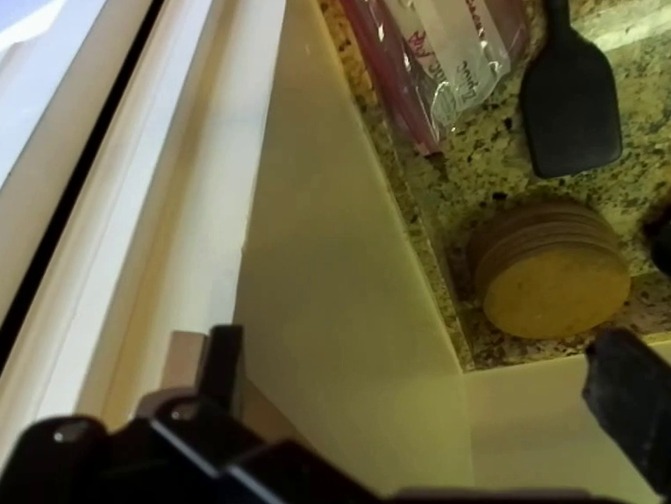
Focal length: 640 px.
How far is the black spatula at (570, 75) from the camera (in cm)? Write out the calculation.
Actual size ≈ 8.9 cm
Endpoints: (522, 82), (611, 71)
Apparent size = √((611 − 522)² + (82 − 71)²) = 90 px
Depth = focal length × actual size / apparent size = 640 × 8.9 / 90 = 63.3 cm
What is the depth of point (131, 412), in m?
0.26
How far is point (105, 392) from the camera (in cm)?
27.2
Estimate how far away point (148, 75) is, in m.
0.45
